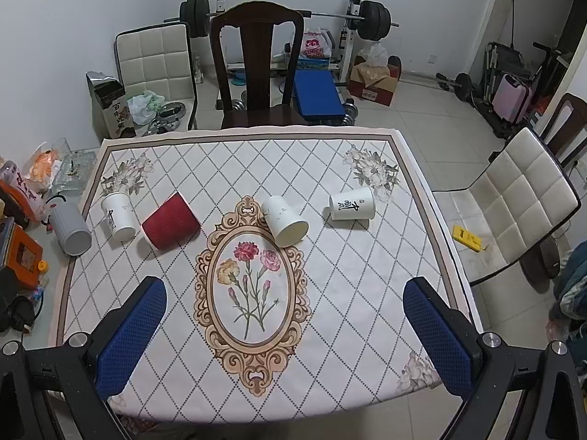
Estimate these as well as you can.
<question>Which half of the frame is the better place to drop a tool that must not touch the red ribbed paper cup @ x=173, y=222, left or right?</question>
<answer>Right</answer>
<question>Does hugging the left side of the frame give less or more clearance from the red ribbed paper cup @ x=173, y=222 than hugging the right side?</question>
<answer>Less</answer>
